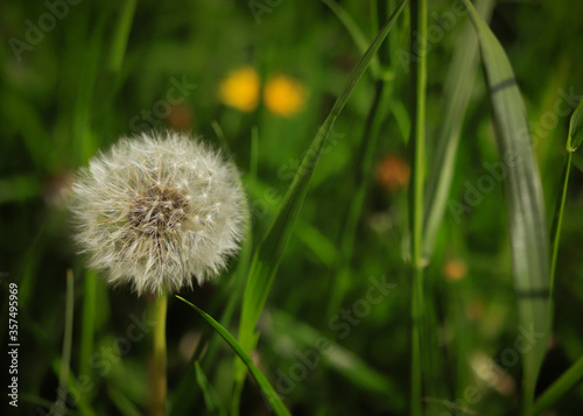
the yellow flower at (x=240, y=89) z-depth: 0.303m
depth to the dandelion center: 0.164m
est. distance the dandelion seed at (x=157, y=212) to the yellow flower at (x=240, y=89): 0.150m
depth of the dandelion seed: 0.164m
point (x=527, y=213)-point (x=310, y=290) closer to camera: Point (x=527, y=213)
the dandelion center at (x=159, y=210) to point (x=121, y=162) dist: 0.019m
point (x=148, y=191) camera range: 0.167m
